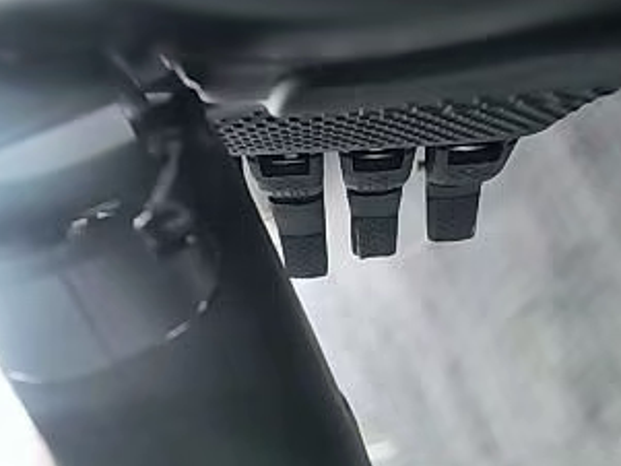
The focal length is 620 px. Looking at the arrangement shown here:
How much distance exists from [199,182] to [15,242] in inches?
0.76

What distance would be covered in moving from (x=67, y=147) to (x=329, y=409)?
0.043 m

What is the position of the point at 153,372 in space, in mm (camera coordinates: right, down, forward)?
(-17, 15, 67)

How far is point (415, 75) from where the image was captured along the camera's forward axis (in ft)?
0.206

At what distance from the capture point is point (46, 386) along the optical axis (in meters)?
0.066

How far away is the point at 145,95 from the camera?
6.3 cm

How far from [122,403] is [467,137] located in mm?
67

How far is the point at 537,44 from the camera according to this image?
6.1 centimetres

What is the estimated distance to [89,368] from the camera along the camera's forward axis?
66 millimetres

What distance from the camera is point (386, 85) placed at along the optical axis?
64 millimetres

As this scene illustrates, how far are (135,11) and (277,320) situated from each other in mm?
36

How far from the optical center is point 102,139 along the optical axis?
0.063m

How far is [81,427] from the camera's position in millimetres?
67

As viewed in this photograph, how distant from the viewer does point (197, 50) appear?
6.0cm

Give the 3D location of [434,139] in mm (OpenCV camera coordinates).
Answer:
(20, -15, 106)

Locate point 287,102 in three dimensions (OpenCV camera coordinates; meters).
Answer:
(-0.002, -0.013, 0.065)
